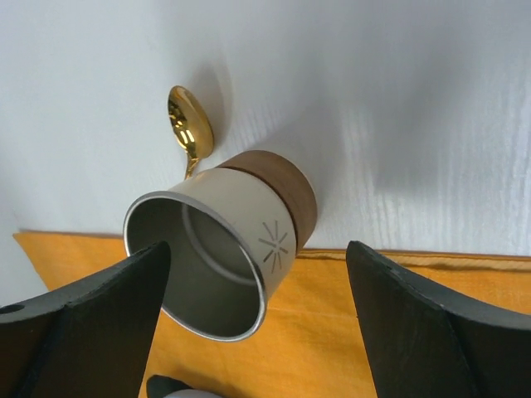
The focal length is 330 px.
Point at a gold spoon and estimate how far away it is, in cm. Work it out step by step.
Position in the image: (191, 124)
Edges: (180, 86), (200, 159)
Size in the image = √((200 - 180)² + (159 - 86)²) = 76 px
Physical size ≈ 4.4 cm
Depth = focal length × physical size / size in the image = 330 × 4.4 / 76 = 19.1 cm
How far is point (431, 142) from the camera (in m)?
0.15
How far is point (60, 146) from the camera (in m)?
0.29
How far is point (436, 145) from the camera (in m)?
0.15
